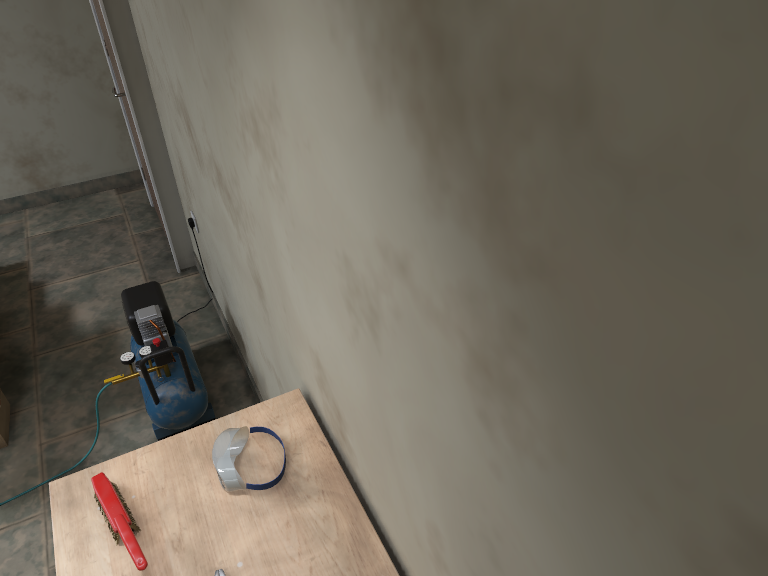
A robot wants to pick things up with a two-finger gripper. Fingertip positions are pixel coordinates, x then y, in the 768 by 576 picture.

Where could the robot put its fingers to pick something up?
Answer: [[109, 533], [135, 517]]

